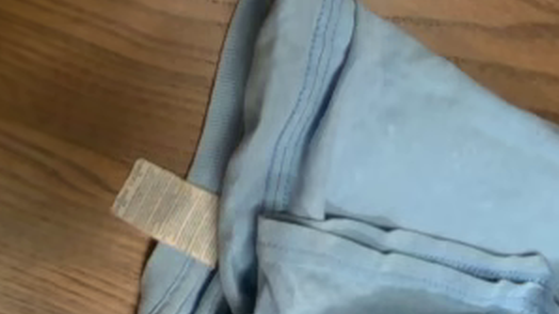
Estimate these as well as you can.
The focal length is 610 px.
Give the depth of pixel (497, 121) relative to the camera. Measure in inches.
It's roughly 10.1 inches from the lens.
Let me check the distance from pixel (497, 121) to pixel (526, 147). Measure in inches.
That's roughly 0.6 inches.
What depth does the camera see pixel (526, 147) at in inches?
Around 10.3 inches.
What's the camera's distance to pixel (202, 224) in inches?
Pixel (202, 224) sits about 10.0 inches away.
